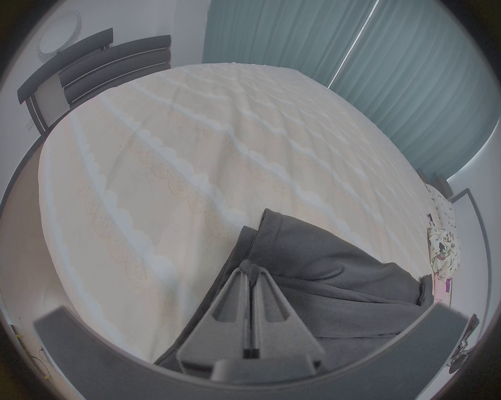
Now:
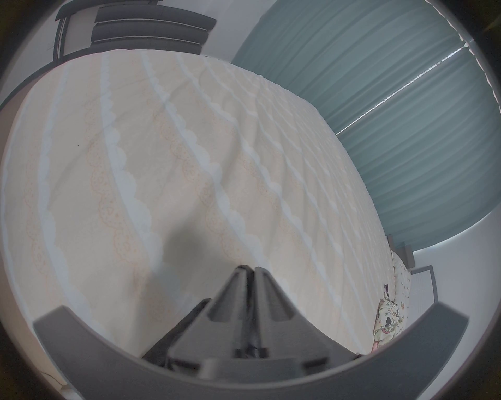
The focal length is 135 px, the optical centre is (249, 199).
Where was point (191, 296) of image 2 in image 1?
[237, 211]
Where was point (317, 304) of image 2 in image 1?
[357, 219]
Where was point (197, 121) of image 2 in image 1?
[201, 107]
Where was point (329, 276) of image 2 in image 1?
[359, 195]
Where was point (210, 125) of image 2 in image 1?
[211, 107]
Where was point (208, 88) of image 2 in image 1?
[197, 86]
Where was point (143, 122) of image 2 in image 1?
[162, 119]
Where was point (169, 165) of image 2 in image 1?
[194, 135]
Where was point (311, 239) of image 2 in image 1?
[329, 164]
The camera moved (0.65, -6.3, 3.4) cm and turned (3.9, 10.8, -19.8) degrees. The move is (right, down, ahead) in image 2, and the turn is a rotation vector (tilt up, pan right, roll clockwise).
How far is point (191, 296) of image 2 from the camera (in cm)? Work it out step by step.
Match in image 1: (237, 211)
Lens distortion: too large to triangulate
Depth by eye ≈ 8.5 cm
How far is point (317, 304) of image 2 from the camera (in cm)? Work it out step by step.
Match in image 1: (357, 219)
Lens distortion: too large to triangulate
Depth by eye ≈ 15.0 cm
